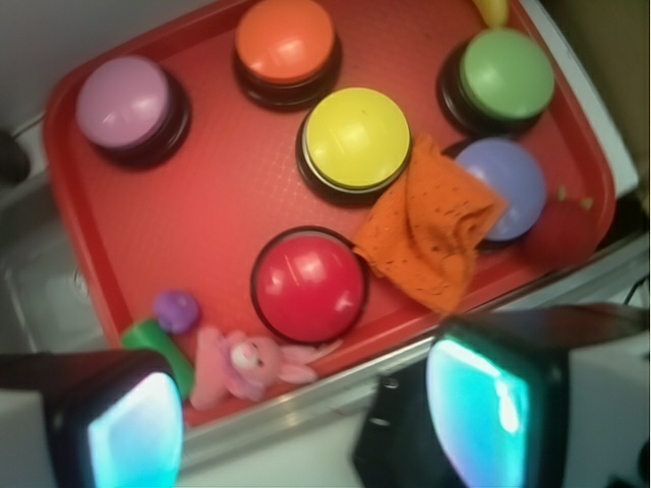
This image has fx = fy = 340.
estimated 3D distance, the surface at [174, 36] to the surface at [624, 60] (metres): 0.425
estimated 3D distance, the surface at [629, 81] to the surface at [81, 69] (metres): 0.517
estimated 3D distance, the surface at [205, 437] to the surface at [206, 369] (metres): 0.065
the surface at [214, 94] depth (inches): 10.6
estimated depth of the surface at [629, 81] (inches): 11.4
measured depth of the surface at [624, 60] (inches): 11.2
